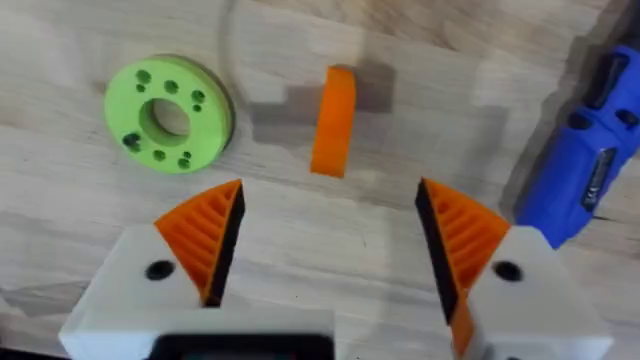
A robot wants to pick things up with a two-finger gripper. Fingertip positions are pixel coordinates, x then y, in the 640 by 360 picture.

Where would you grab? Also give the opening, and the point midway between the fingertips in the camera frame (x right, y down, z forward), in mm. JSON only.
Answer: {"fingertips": [[116, 55], [171, 110]], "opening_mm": 52, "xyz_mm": [-132, -67, 270]}

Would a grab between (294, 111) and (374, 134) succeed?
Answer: Yes

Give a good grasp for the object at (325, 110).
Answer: [[299, 115], [367, 129]]

